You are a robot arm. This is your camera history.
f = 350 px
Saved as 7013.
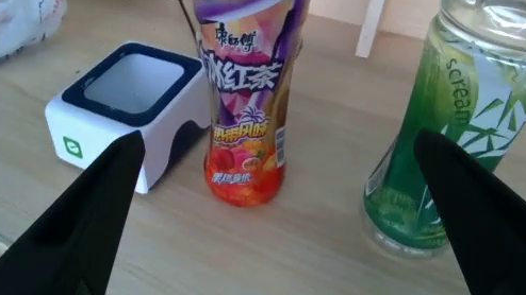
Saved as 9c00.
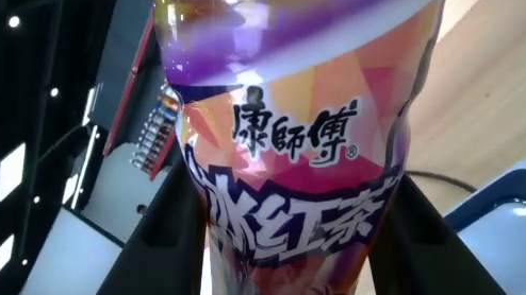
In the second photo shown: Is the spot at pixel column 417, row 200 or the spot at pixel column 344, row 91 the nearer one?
the spot at pixel column 344, row 91

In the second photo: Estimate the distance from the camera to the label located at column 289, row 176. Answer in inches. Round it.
approximately 3 inches

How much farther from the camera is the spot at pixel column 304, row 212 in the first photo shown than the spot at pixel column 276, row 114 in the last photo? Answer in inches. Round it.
8 inches

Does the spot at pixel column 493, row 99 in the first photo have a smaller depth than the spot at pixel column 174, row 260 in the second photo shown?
nope

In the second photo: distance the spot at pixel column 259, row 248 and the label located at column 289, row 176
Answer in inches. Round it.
approximately 1 inch

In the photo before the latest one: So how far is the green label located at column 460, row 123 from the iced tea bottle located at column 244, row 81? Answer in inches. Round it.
approximately 4 inches

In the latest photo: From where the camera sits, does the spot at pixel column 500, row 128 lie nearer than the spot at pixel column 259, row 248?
nope

